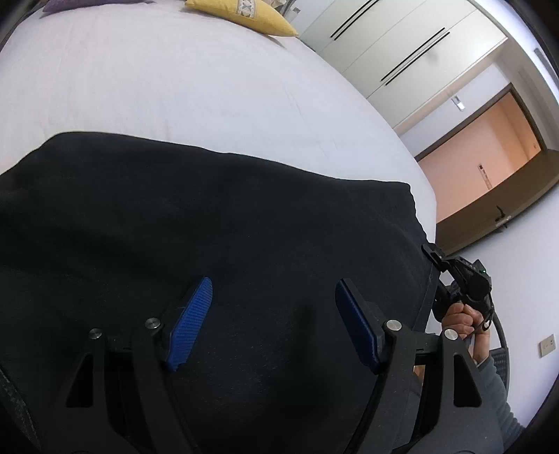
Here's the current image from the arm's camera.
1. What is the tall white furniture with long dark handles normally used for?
Storing clothes
2. For this photo, is pixel (x=191, y=156) or the white bed at pixel (x=174, y=87) closer to the camera?
Pixel (x=191, y=156)
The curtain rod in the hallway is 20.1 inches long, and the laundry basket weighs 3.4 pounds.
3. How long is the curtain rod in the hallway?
20.1 inches
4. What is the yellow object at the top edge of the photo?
It is a pillow.
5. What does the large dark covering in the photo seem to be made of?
It seems to be made of soft fabric.
